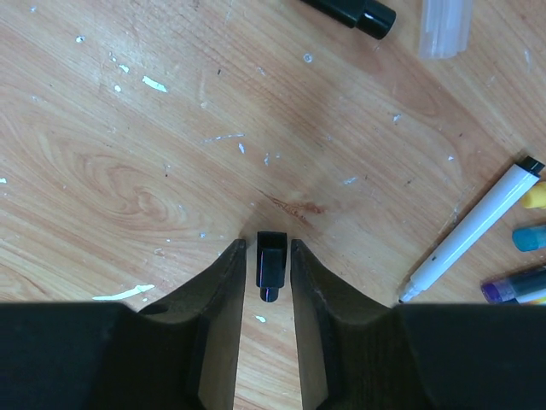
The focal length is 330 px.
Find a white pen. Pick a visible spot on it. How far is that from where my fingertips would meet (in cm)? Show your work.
Where the fingertips would meet: pixel (256, 246), depth ≈ 14.9 cm
White pen: pixel (520, 178), depth ≈ 12.6 cm
Forward = object depth − fingertip depth = 12.6 − 14.9 = -2.3 cm
Right of the fingertips ≈ 10.3 cm
Down from the fingertips ≈ -2.9 cm
Total distance = √(forward² + right² + down²) = √((-2.3)² + 10.3² + (-2.9)²) = 10.9 cm
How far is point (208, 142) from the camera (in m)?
0.127
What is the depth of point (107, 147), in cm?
12.8
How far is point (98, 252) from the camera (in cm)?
15.4
